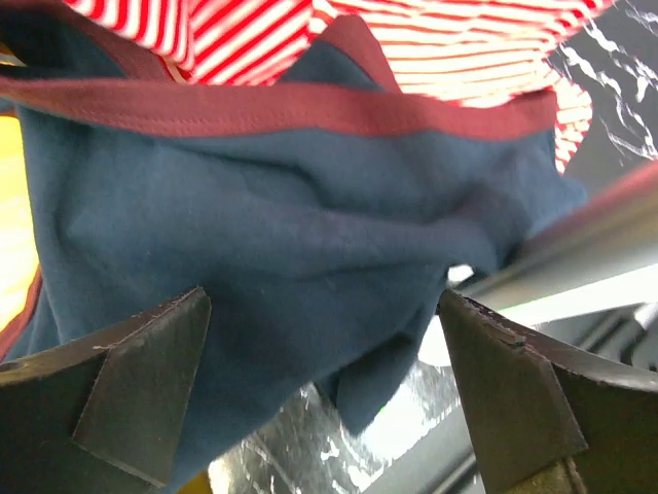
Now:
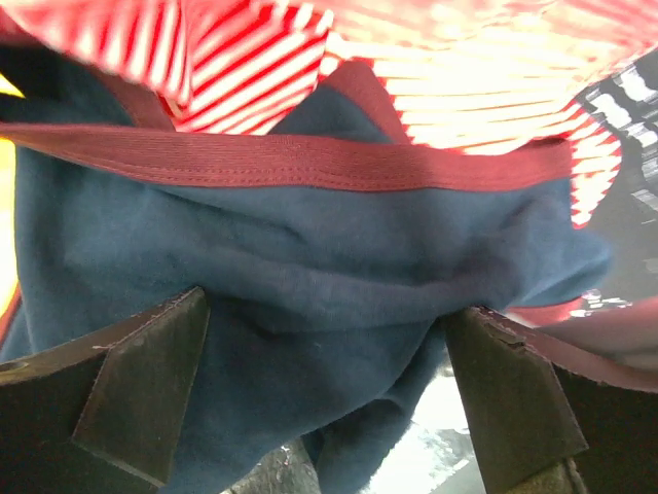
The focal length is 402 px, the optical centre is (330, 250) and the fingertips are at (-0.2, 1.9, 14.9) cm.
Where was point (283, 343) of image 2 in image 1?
[300, 286]
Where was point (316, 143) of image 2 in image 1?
[319, 90]
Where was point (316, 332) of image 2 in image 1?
[331, 273]
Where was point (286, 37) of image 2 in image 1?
[279, 2]
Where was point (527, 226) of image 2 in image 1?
[518, 172]
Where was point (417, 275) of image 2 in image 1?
[424, 212]
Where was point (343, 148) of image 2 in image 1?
[345, 95]
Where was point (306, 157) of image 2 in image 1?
[312, 103]
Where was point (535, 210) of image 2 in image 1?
[523, 157]
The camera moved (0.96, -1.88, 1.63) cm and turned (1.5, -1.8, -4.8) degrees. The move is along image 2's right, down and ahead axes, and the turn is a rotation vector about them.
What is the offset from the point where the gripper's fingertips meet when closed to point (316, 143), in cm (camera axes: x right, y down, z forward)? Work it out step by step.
Same point in image 1: (319, 90)
Lens distortion: small
With the camera's turn undone = (319, 90) rotated by (-1.5, 1.8, 4.8) degrees = (345, 102)
Parallax in y = 102 - 143 = -41 px
Pixels from centre = 102 - 250 = -148 px
Depth = (focal length * move down - pixels from centre * move ahead) / parallax = (402 * (-1.88) - (-148) * 1.63) / (-41) = (-755.76 - (-241.24)) / (-41) = -514.52 / (-41) = 12.5 cm
Right of the camera = (x - centre x) * depth / focal length = (316 - 330) * 12.5 / 402 = -0.4 cm
Down from the camera = (y - centre y) * depth / focal length = (143 - 250) * 12.5 / 402 = -3.3 cm
Offset = (right, down, depth) - fingertips = (-0.4, -3.3, 12.5) - (-0.2, 1.9, 14.9) = (-0.2, -5.2, -2.4) cm
Between the fingers? no
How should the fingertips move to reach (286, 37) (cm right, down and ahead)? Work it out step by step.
Same point in image 1: (279, 2)
Lens distortion: small
With the camera's turn undone = (279, 2) rotated by (-1.5, 1.8, 4.8) degrees = (313, 14)
Parallax in x = 313 - 286 = 27 px
Pixels from centre = 313 - 330 = -17 px
Depth = (focal length * move right - pixels from centre * move ahead) / parallax = (402 * 0.96 - (-17) * 1.63) / 27 = (385.92 - (-27.71)) / 27 = 413.63 / 27 = 15.3 cm
Right of the camera = (x - centre x) * depth / focal length = (286 - 330) * 15.3 / 402 = -1.7 cm
Down from the camera = (y - centre y) * depth / focal length = (37 - 250) * 15.3 / 402 = -8.1 cm
Offset = (right, down, depth) - fingertips = (-1.7, -8.1, 15.3) - (-0.2, 1.9, 14.9) = (-1.5, -10.0, 0.4) cm
Between the fingers? no
